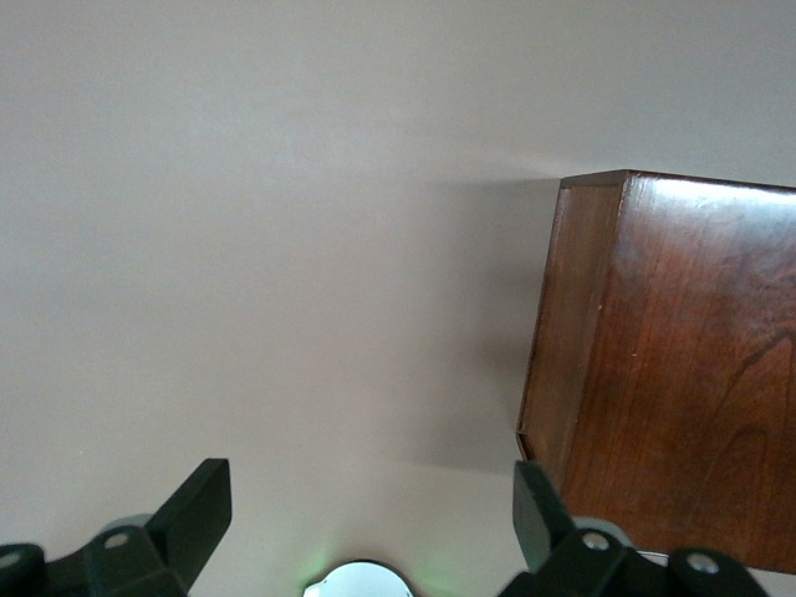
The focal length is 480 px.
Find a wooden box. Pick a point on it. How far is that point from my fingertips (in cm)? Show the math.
Where the fingertips would meet: pixel (371, 486), depth ≈ 16.4 cm
Wooden box: pixel (672, 374), depth ≈ 41.3 cm
Forward = object depth − fingertip depth = 41.3 − 16.4 = 24.9 cm
Right of the fingertips ≈ 24.4 cm
Down from the fingertips ≈ -0.1 cm
Distance = √(forward² + right² + down²) = √(24.9² + 24.4² + (-0.1)²) = 34.9 cm
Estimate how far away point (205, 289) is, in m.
0.649
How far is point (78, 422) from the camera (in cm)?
70.7
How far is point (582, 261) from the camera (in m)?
0.467
